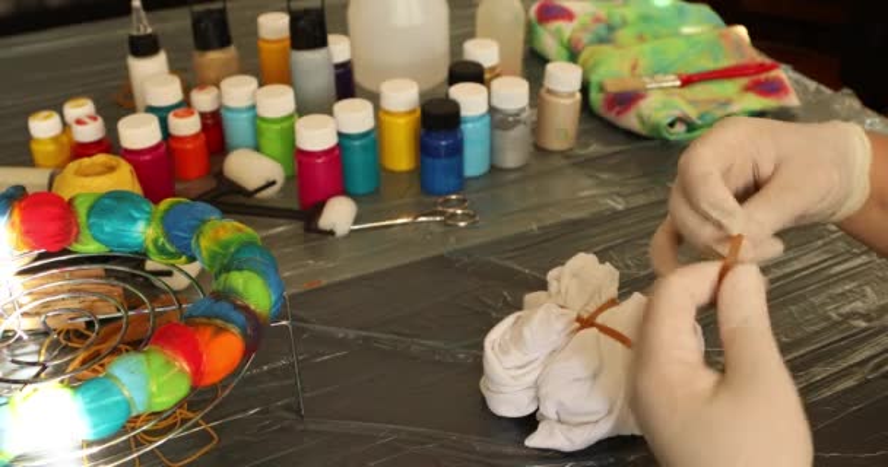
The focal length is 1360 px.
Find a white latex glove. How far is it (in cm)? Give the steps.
Location: (763, 184)
Opposite edges: (655, 234), (868, 146)
Span in pixels = √((868 − 655)² + (234 − 146)²) = 230 px
Actual span ≈ 15.1 cm
Depth = focal length × actual span / span in pixels = 1360 × 15.1 / 230 = 89.3 cm
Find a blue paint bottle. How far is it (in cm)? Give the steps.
Location: (441, 148)
Opposite edges: (441, 99), (441, 194)
Span in pixels = 194 − 99 = 95 px
Actual span ≈ 7.4 cm
Depth = focal length × actual span / span in pixels = 1360 × 7.4 / 95 = 105.9 cm
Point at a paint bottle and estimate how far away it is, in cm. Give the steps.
Location: (358, 146)
Opposite edges: (352, 99), (364, 193)
Span in pixels = √((364 − 352)² + (193 − 99)²) = 95 px
Actual span ≈ 7.3 cm
Depth = focal length × actual span / span in pixels = 1360 × 7.3 / 95 = 104.5 cm
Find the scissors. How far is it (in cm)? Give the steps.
Location: (438, 213)
Opposite edges: (352, 228), (472, 209)
Span in pixels = √((472 − 352)² + (228 − 209)²) = 121 px
Actual span ≈ 9.4 cm
Depth = focal length × actual span / span in pixels = 1360 × 9.4 / 121 = 105.7 cm
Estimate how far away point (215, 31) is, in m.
1.150
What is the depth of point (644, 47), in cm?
119.4
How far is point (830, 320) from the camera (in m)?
0.939
